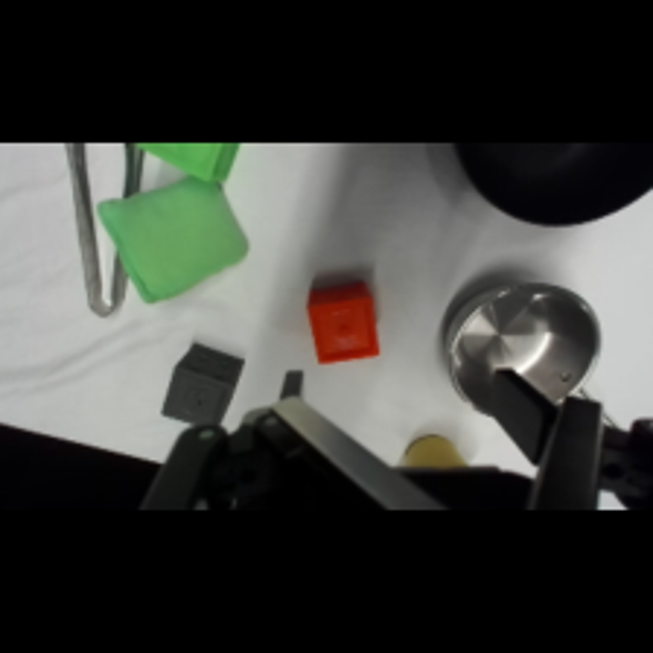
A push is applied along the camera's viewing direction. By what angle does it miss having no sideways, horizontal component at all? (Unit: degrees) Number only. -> 21
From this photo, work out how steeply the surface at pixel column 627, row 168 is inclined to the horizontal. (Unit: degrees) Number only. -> 70
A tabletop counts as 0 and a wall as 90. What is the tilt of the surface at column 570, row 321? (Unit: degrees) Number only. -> 72
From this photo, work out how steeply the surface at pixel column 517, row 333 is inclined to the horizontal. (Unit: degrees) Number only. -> 2
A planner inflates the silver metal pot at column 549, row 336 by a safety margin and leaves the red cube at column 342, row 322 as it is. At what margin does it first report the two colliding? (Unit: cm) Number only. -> 6.4
